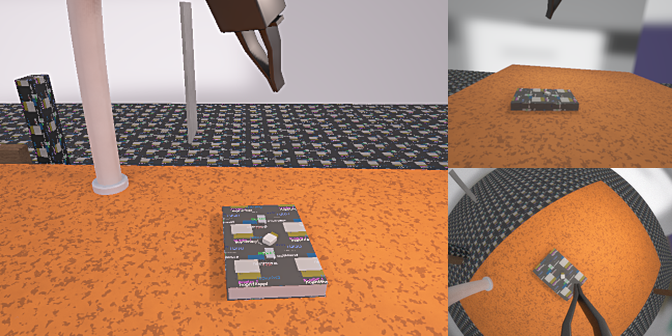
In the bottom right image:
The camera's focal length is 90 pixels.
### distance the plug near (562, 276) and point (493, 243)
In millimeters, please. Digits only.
1557

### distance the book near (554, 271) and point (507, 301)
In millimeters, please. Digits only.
341

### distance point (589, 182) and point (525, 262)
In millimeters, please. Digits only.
2506

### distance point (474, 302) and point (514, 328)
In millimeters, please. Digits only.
362

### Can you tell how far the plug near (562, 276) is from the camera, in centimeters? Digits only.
41.2

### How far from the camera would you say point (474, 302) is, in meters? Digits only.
0.354

